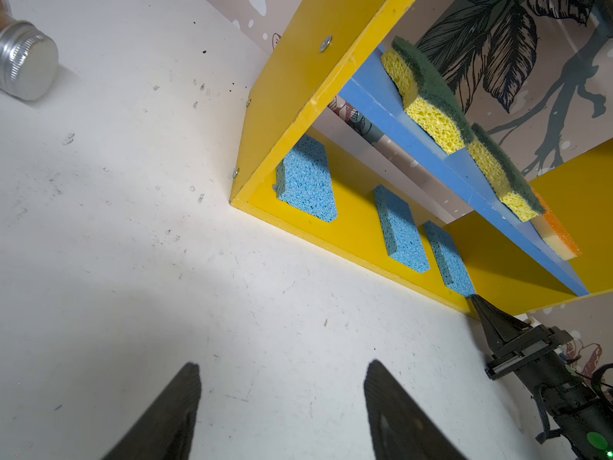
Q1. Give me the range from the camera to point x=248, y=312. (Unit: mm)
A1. 202 mm.

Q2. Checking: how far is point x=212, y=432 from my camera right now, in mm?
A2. 151 mm.

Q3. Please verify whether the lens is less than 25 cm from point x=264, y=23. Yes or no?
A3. No.

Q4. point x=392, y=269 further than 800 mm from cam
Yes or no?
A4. No.

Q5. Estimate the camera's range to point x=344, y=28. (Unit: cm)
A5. 16.0 cm.

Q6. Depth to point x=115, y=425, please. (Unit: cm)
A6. 12.4 cm.

